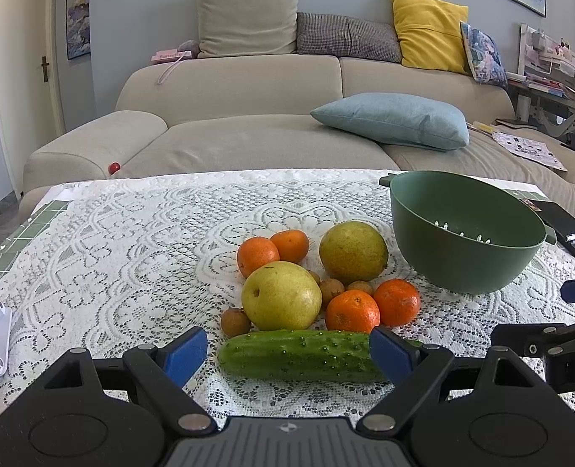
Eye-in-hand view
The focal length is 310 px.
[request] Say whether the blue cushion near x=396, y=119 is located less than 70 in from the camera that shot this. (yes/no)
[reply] yes
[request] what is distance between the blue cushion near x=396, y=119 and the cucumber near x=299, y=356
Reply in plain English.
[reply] Roughly 29.8 in.
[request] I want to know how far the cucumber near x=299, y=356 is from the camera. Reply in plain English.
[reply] 8.0 in from the camera.
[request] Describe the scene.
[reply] A black gripper with blue pads reaches over a table covered with a white patterned cloth, where fruit and a long green vegetable are grouped near a colander. Behind the table is a sofa with several cushions. A cluttered desk or shelf stands at the right of the room.
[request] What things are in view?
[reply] There are round yellow-green fruits, small orange fruits, small brown round items, a long green cucumber-like vegetable, a colander, a patterned tablecloth, a sofa, cushions and a black gripper.
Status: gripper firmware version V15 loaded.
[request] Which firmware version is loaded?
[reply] Version V15.
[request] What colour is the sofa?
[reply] The sofa is beige.
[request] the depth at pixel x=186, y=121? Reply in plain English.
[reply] It's 48.0 in away.
